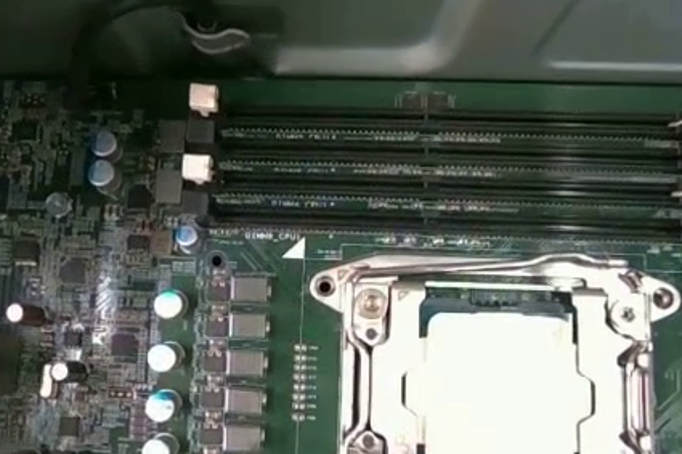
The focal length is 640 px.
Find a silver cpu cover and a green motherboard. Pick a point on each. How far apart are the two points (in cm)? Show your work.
Silver cpu cover: pixel (498, 376), depth ≈ 17.1 cm
Green motherboard: pixel (63, 241), depth ≈ 19.4 cm
Offset across the image ≈ 12.9 cm
Depth offset = 19.4 - 17.1 = 2.3 cm
Distance = sqrt(offset across the image^2 + depth offset^2) = sqrt(12.9^2 + 2.3^2) = 13.1 cm
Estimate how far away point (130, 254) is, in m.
0.191
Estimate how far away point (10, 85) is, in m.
0.203
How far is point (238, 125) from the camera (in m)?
0.190
